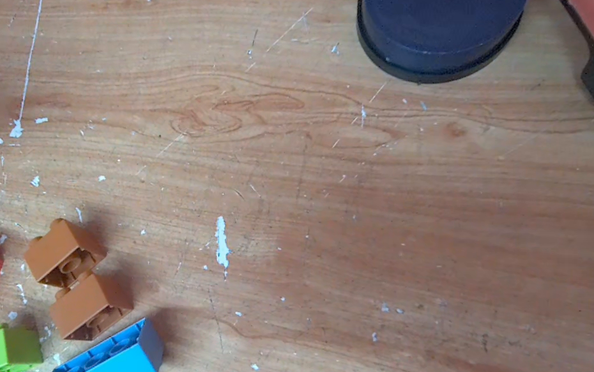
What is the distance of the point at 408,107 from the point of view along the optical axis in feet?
0.868

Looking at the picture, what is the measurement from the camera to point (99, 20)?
30.0 cm

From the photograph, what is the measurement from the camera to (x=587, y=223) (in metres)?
0.240

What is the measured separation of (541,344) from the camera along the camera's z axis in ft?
0.730

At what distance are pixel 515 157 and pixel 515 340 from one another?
0.280 feet

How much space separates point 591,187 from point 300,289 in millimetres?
145

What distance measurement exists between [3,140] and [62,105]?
0.051 meters

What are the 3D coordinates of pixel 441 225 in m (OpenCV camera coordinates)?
(0.070, 0.021, 0.242)

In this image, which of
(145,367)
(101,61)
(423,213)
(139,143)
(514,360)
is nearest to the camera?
(145,367)

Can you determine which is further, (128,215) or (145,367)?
(128,215)

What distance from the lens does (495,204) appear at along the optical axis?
9.64 inches

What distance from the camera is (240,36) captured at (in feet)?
0.940

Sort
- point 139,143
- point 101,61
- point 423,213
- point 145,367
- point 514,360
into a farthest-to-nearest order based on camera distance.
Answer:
point 101,61 → point 139,143 → point 423,213 → point 514,360 → point 145,367

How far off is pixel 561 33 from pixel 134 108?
24.2 centimetres

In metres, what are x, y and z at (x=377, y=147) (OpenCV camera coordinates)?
(0.041, -0.018, 0.258)

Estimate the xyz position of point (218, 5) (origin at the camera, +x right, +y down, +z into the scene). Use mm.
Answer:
(-55, -111, 296)

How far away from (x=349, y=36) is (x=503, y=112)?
92 millimetres

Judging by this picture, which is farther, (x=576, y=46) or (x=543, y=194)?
(x=576, y=46)

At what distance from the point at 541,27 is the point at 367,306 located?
16.8 centimetres

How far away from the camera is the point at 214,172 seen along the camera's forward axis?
10.14 inches

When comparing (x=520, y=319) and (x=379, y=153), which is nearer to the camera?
(x=520, y=319)

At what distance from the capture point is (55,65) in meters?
0.291

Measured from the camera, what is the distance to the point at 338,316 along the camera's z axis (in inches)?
9.00
